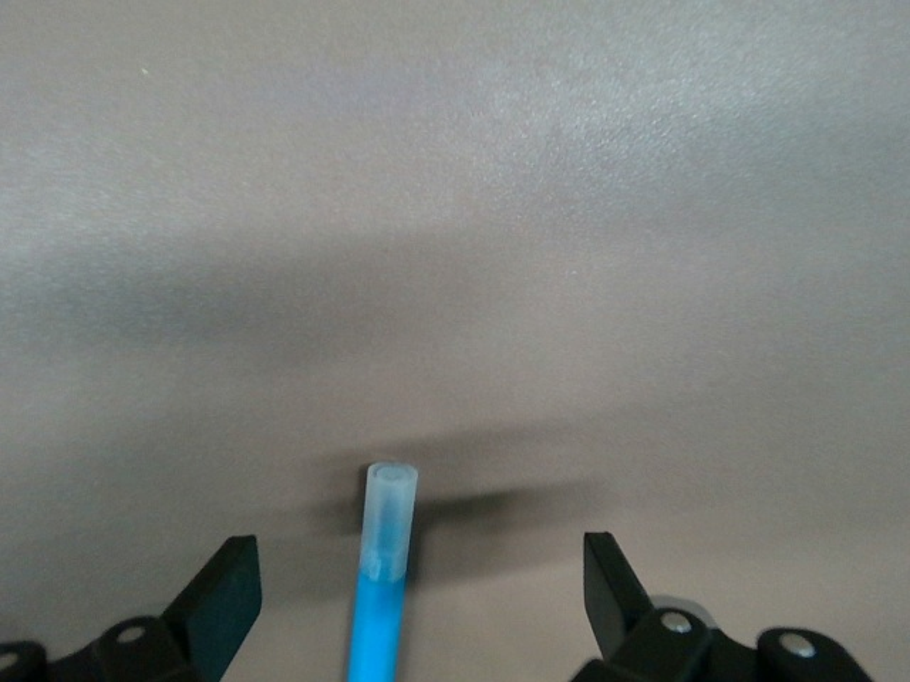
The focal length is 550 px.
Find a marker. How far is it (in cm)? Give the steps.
Pixel: (386, 583)
Opposite edges: (358, 570), (406, 575)
Apparent size = √((406 − 358)² + (575 − 570)²) = 48 px
True size ≈ 1.5 cm
Distance from the camera = focal length × true size ÷ apparent size = 550 × 1.5 ÷ 48 = 17.2 cm
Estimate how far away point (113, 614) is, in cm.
18.0
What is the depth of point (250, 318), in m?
0.159
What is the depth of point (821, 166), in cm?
15.7
